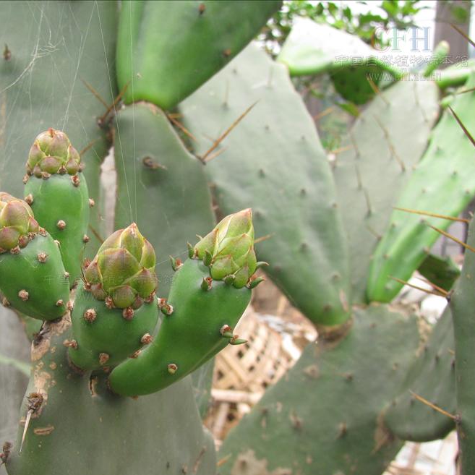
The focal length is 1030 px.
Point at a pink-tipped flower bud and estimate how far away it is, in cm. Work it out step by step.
Pixel: (123, 270)
Edge pixels: (113, 306), (135, 224)
Size in the image = sqrt((135 - 113)^2 + (306 - 224)^2) = 85 px
Actual size ≈ 2.6 cm
Depth = focal length * actual size / size in the image = 1030 * 2.6 / 85 = 31.5 cm
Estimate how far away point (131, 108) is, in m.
0.45
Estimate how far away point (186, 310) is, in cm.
32.8
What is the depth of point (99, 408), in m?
0.37
